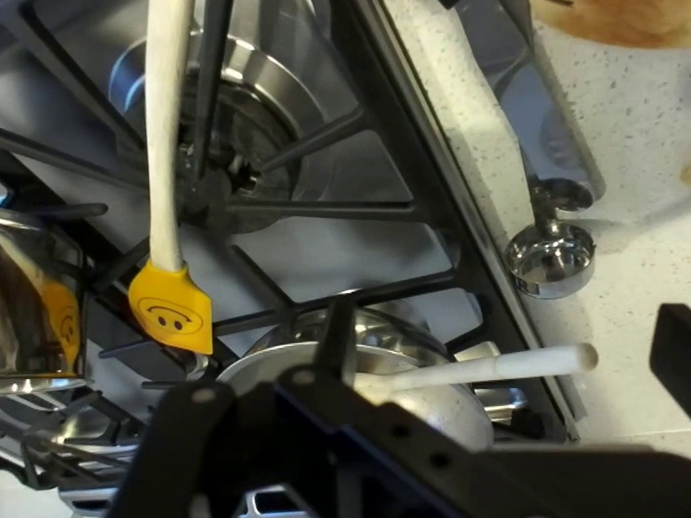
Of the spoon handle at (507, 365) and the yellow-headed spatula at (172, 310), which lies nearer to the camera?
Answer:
spoon handle
